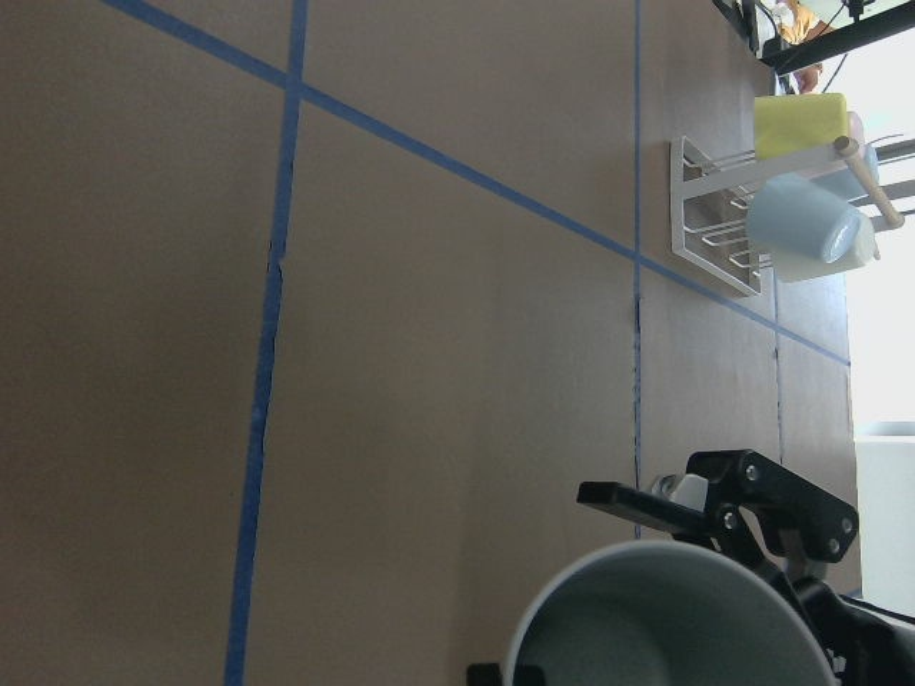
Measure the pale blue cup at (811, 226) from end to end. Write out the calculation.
Physical size: about 10.7 cm
Opposite edges: (752, 200), (852, 244)
Apparent size = sqrt((852 - 752)^2 + (244 - 200)^2) = 109 px
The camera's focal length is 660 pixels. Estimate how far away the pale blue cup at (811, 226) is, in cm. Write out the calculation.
Distance = focal length * physical size / apparent size = 660 * 10.7 / 109 = 64.8 cm
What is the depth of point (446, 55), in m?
0.469
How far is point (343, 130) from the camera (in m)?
0.396
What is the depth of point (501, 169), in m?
0.505
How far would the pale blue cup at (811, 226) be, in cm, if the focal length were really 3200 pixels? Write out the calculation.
Distance = focal length * physical size / apparent size = 3200 * 10.7 / 109 = 314.1 cm
